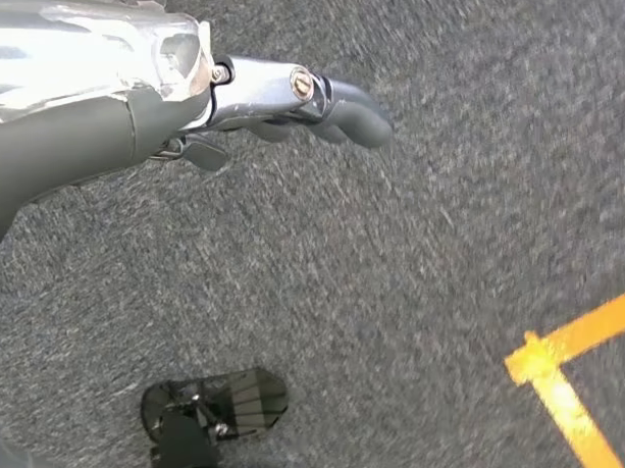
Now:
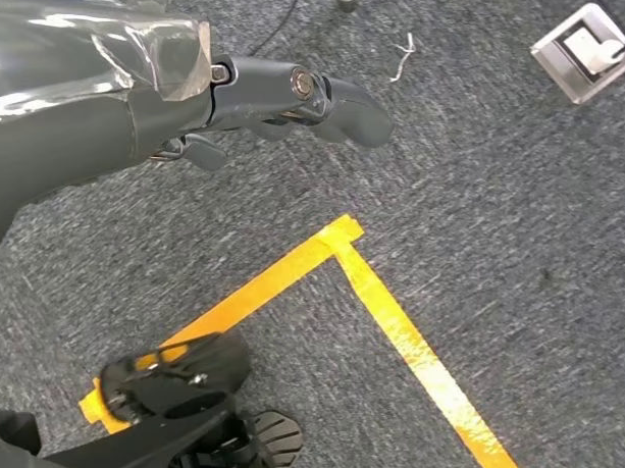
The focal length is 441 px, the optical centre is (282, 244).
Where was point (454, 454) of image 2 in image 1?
out of view
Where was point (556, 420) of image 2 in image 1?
out of view
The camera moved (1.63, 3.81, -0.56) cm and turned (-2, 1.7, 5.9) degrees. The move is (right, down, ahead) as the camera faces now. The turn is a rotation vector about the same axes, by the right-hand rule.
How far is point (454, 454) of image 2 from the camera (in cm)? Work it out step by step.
In image 1: out of view, so can't triangulate
Estimated depth ≈ 44.9 cm
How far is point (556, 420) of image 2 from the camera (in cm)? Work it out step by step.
In image 1: out of view, so can't triangulate
Estimated depth ≈ 43.8 cm
